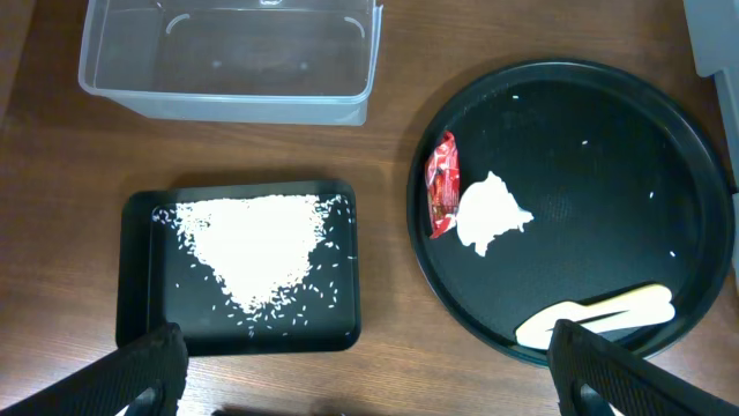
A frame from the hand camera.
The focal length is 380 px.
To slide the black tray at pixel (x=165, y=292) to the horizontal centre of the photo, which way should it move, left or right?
right
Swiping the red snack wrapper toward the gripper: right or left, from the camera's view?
left
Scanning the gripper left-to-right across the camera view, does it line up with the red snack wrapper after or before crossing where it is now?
after
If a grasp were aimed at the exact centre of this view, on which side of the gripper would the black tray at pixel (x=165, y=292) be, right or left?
left
